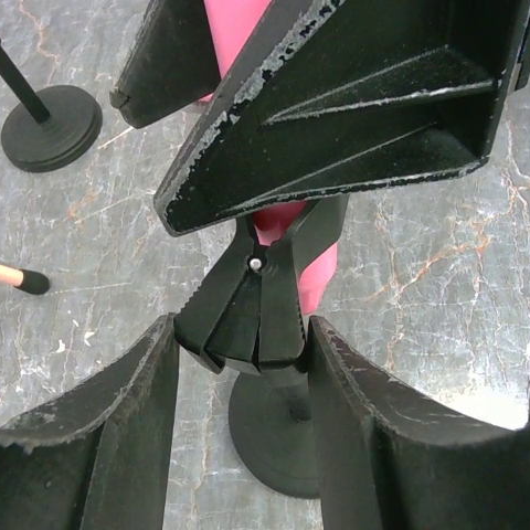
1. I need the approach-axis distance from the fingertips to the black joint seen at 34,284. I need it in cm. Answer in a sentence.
The approach-axis offset between the TCP and the black joint seen at 34,284 is 16.7 centimetres.
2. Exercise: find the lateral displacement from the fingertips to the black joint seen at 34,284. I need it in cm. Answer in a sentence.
The left/right displacement of the black joint seen at 34,284 relative to the tool tip is 18.2 centimetres to the left.
